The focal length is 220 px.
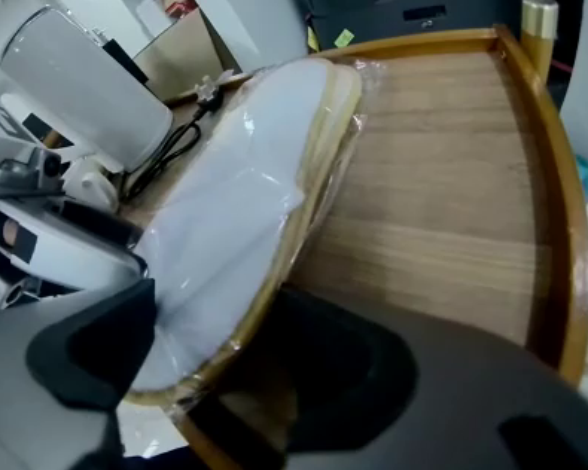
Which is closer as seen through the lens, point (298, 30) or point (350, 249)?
point (350, 249)

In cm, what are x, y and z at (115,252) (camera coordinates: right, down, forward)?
(-9.0, 1.4, 9.5)

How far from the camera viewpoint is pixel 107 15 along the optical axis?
1.10 m

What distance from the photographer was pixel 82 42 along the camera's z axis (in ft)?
0.41

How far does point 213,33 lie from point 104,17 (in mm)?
2562

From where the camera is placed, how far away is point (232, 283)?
0.09m

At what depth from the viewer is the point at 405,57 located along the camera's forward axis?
137 mm

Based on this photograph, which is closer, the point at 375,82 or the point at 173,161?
the point at 375,82

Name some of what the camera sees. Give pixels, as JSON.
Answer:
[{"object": "slippers", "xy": [231, 216]}]

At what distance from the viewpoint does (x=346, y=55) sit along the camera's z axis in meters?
0.15

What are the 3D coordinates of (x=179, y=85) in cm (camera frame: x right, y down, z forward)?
(-36.0, -49.0, 56.2)

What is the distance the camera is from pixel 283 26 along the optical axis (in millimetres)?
496

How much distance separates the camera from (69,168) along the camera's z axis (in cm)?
18.9

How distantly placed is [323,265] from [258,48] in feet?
1.94

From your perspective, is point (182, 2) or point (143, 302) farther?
point (182, 2)

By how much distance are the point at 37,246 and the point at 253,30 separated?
629 mm

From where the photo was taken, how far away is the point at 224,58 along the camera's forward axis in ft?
1.55

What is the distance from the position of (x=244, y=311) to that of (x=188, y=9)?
116.1 centimetres
